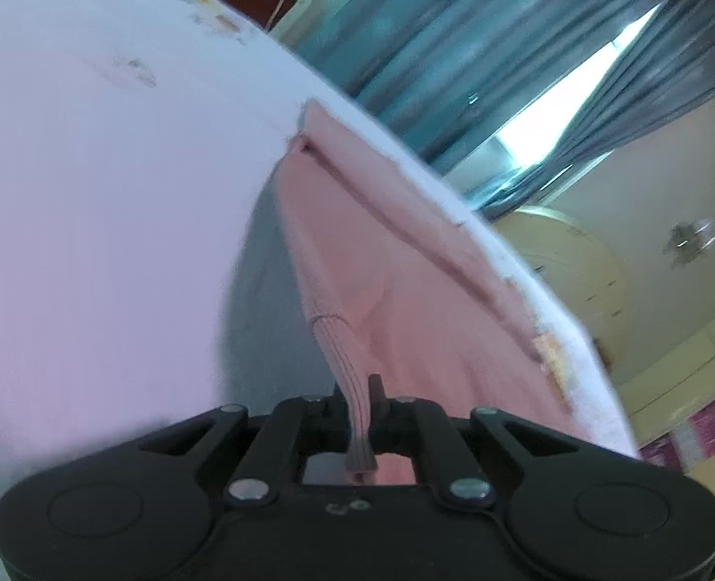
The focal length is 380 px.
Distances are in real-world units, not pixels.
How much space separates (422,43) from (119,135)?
1.431 m

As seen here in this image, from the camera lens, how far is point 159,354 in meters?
0.132

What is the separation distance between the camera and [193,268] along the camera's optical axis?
171mm

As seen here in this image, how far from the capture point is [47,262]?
0.110 metres

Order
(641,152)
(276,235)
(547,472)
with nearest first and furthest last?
(547,472) < (276,235) < (641,152)

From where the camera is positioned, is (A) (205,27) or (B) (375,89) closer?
(A) (205,27)

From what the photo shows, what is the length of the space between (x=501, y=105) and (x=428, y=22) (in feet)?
1.491

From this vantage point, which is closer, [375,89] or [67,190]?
[67,190]

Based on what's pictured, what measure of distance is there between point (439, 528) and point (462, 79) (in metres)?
1.593

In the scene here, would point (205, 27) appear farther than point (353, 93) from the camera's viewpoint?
No

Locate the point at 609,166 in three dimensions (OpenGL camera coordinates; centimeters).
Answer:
(127.2, 63.4, -149.9)

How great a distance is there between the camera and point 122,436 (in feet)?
0.335

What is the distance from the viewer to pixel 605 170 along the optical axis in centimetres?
151.3

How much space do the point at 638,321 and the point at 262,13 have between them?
280.8 centimetres

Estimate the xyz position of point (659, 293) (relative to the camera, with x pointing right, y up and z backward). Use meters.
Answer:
(2.009, -0.016, -1.882)

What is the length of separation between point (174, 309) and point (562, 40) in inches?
66.23

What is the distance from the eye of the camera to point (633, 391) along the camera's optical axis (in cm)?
228.7

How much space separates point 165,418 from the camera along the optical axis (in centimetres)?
11.8

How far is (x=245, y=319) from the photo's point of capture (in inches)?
6.97

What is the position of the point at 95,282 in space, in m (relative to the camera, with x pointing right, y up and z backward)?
(-0.107, 0.004, -0.125)

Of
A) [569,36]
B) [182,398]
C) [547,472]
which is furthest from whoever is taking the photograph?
[569,36]

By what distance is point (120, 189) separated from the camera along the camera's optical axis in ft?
0.526

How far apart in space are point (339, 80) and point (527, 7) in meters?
0.851
